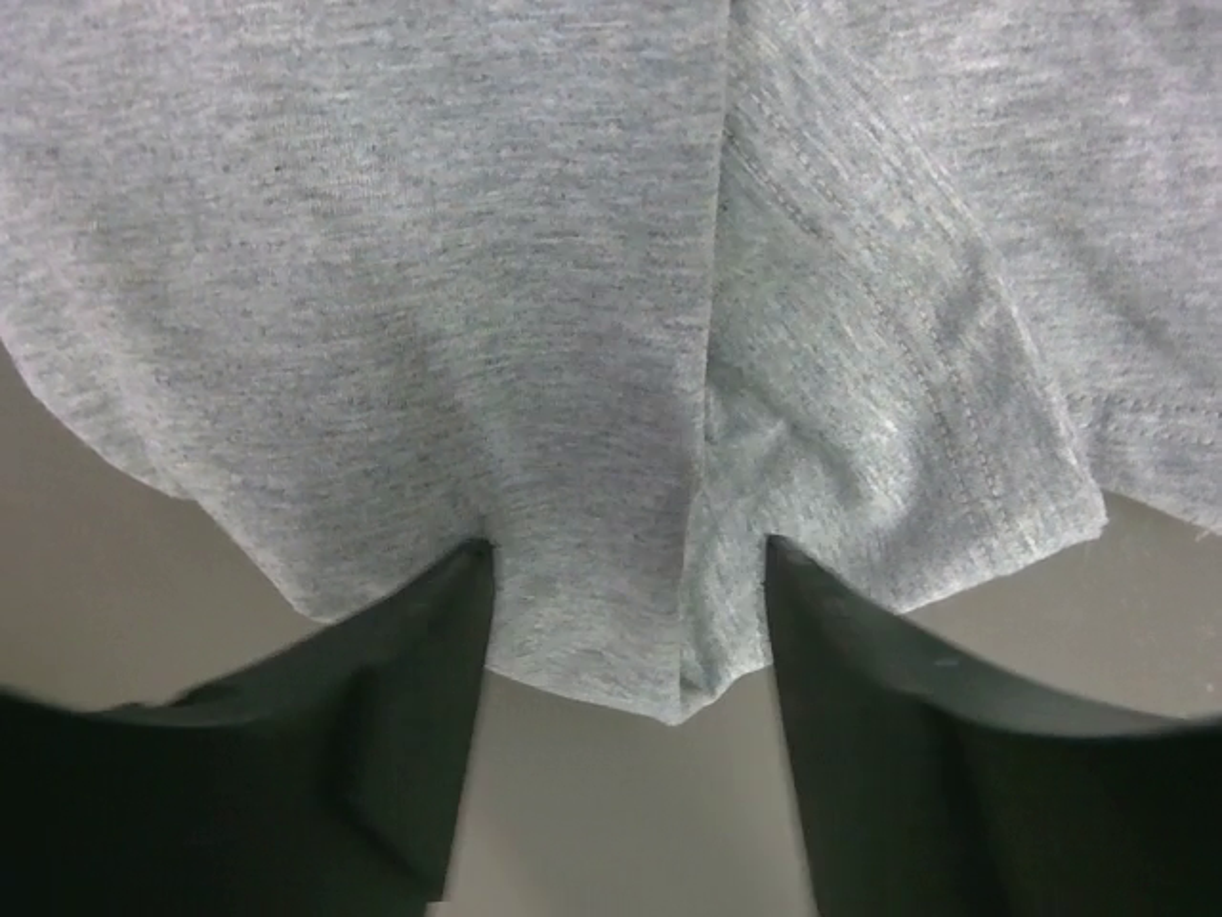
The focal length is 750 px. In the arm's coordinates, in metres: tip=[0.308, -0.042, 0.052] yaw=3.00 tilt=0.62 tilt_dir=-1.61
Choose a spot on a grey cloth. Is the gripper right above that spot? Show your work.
Grey cloth: at (617, 287)
Where the gripper would land: (625, 555)
Gap right in the image ~ 0.001 m
Gap up in the image ~ 0.053 m
Image right, in the arm's axes = (cos(yaw), sin(yaw)) = (cos(3.00), sin(3.00)) = (-0.990, 0.141)
Image up, in the arm's axes = (-sin(yaw), cos(yaw)) = (-0.141, -0.990)
Move = gap right * image right + gap up * image up = 0.001 * (-0.990, 0.141) + 0.053 * (-0.141, -0.990) = (-0.008, -0.052) m
New position = tip + move = (0.308, -0.042) + (-0.008, -0.052) = (0.300, -0.094) m
Length of the move = sqrt((-0.008)**2 + (-0.052)**2) = 0.053 m
Lined up (within 0.02 m)? 0.053 >= 0.02, so no
